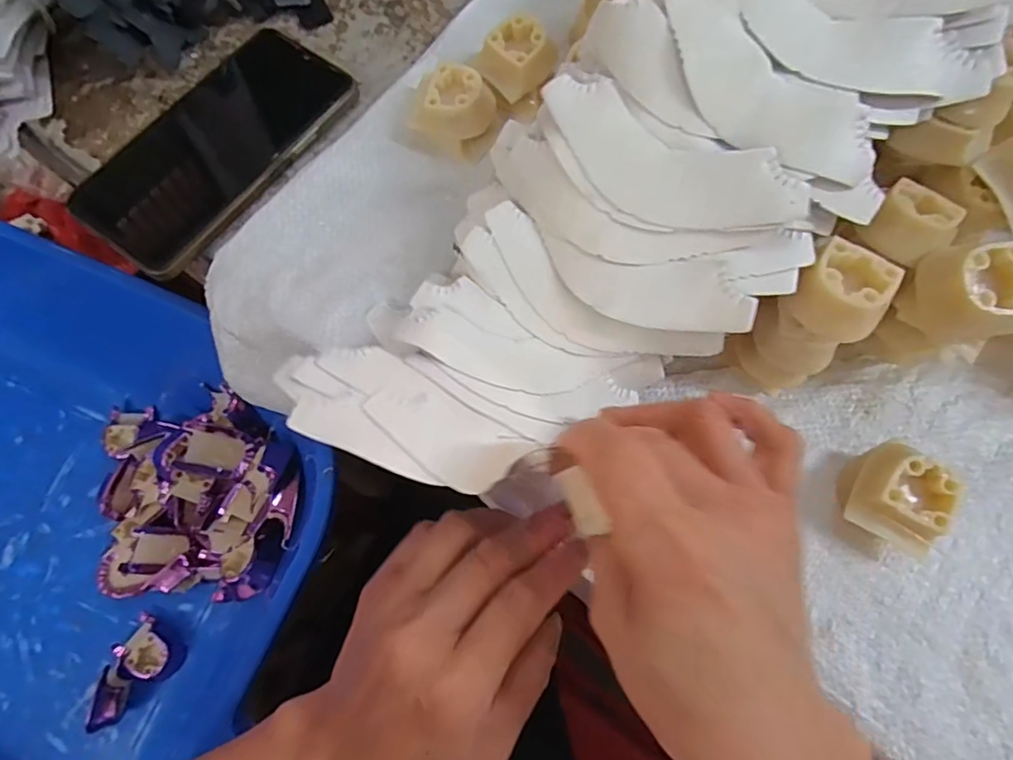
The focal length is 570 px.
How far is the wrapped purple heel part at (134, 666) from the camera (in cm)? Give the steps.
Endpoints: (177, 632), (85, 725)
True size ≈ 10.8 cm
Size in pixels = √((177 - 85)² + (725 - 632)²) = 131 px
Depth = focal length · true size / size in pixels = 570 · 10.8 / 131 = 47.0 cm
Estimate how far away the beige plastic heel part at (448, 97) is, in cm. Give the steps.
Endpoints: (413, 105), (496, 105)
True size ≈ 4.8 cm
Size in pixels = 496 - 413 = 83 px
Depth = focal length · true size / size in pixels = 570 · 4.8 / 83 = 33.0 cm
